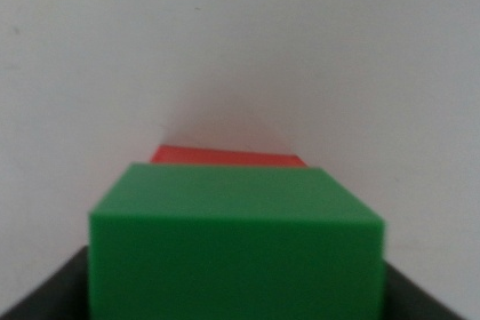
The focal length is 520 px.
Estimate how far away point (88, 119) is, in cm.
18.4
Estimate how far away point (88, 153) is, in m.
0.186
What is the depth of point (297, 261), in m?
0.091
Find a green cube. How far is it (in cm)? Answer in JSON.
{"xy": [236, 274], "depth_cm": 9.1}
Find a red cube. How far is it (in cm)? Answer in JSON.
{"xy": [226, 157], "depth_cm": 18.2}
